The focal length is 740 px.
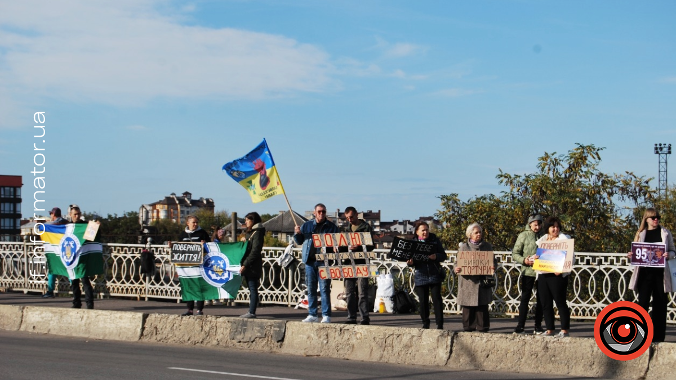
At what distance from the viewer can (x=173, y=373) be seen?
27.1ft

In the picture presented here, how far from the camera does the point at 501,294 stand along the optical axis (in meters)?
15.0

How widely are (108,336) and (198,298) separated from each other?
1.52 meters

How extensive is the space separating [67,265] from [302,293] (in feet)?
14.2

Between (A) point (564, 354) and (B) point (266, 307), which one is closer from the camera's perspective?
(A) point (564, 354)

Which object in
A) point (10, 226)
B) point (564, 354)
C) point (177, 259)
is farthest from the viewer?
point (10, 226)

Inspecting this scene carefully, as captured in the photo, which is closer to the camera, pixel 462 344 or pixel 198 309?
pixel 462 344

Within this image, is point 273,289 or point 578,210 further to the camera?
point 578,210

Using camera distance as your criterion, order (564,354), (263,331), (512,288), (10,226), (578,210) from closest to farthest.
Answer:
(564,354)
(263,331)
(512,288)
(578,210)
(10,226)

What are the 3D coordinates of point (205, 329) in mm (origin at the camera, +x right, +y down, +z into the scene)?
(-1968, 2064, 10945)

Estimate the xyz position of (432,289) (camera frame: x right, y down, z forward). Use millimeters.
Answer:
(1341, 1401, 10422)

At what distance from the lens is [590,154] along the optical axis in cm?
2439

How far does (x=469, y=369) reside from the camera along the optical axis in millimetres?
8977

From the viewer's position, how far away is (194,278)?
40.2 feet

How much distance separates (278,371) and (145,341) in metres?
3.56

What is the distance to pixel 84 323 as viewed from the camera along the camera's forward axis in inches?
472

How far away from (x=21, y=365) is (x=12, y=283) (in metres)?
8.79

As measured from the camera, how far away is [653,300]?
30.2 feet

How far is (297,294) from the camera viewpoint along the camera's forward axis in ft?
45.9

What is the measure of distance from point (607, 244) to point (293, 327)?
1617 cm

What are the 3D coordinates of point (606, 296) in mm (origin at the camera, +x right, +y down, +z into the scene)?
(4179, 1658, 11484)

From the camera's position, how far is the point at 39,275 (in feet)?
53.4

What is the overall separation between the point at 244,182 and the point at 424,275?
379cm
